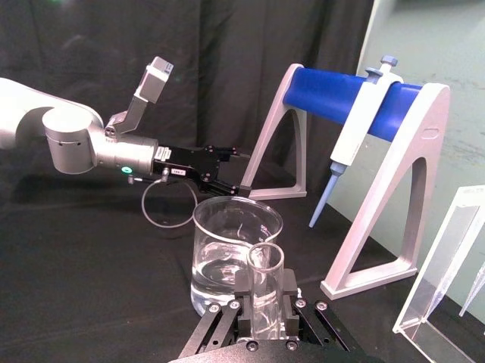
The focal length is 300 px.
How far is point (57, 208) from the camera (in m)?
0.498
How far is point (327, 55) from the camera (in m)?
0.898
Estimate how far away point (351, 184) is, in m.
0.995
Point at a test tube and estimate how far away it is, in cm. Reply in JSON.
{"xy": [265, 256], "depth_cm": 14.1}
